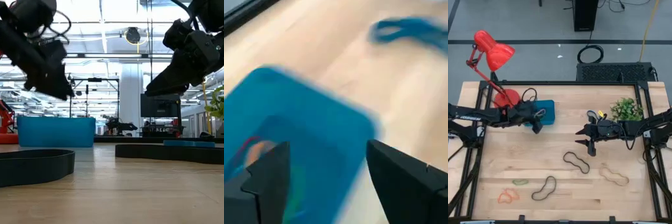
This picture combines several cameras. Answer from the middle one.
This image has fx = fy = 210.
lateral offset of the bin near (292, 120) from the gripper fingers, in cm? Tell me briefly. Just about 2.8 cm to the left.
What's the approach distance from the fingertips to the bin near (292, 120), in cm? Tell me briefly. 12.5 cm in the pointing direction.
